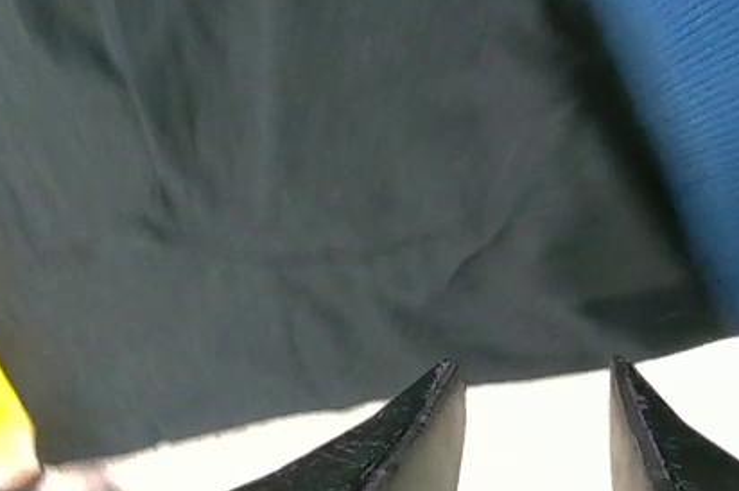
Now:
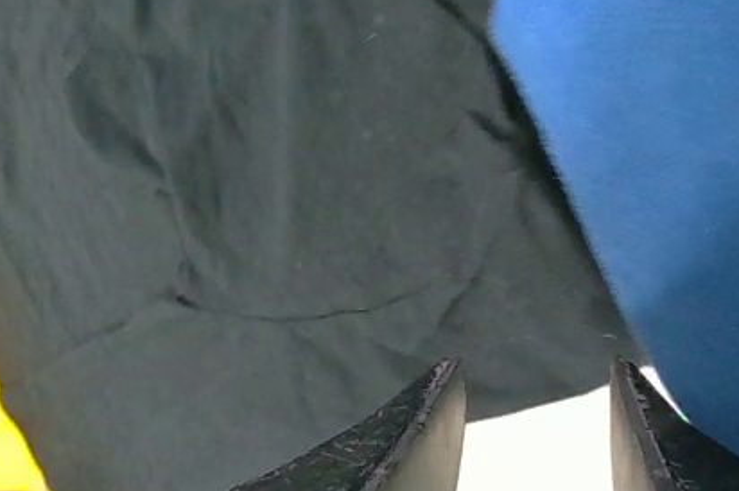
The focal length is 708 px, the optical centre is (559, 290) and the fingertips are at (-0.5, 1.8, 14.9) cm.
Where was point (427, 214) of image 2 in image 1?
[441, 150]
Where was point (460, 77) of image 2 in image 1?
out of view
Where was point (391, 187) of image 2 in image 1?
[397, 115]
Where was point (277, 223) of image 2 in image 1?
[260, 147]
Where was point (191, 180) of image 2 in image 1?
[160, 94]
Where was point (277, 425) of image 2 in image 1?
[265, 374]
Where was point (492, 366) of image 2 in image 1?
[513, 329]
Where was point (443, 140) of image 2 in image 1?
[463, 63]
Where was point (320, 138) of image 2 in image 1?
[311, 50]
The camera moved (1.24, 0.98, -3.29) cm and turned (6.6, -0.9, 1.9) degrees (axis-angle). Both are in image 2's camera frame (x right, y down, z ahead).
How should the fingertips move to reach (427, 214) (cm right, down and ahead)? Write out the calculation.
In image 1: (441, 150)
Lens distortion: small
Corrected for the turn = (441, 150) rotated by (-6.6, 0.9, -1.9) degrees = (451, 237)
Disparity in x = 451 - 427 = 24 px
Pixels from centre = 451 - 559 = -108 px
Depth = (focal length * move right - pixels from centre * move ahead) / disparity = (708 * 1.24 - (-108) * (-3.29)) / 24 = (877.92 - 355.32) / 24 = 522.6 / 24 = 21.8 cm
Right of the camera = (x - centre x) * depth / focal length = (427 - 559) * 21.8 / 708 = -4.1 cm
Down from the camera = (y - centre y) * depth / focal length = (214 - 290) * 21.8 / 708 = -2.3 cm
From the fingertips = (right, down, depth) - fingertips = (-4.1, -2.3, 21.8) - (-0.5, 1.8, 14.9) = (-3.6, -4.1, 6.9) cm
Would the fingertips close on that exact spot? no
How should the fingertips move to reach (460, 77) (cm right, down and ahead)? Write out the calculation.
In image 1: out of view, so can't triangulate
Estimated depth ≈ 20.2 cm
Right of the camera = (x - centre x) * depth / focal length = (460 - 559) * 20.2 / 708 = -2.8 cm
Down from the camera = (y - centre y) * depth / focal length = (77 - 290) * 20.2 / 708 = -6.1 cm
From the fingertips = (right, down, depth) - fingertips = (-2.8, -6.1, 20.2) - (-0.5, 1.8, 14.9) = (-2.3, -7.9, 5.3) cm
Would the fingertips close on that exact spot? no
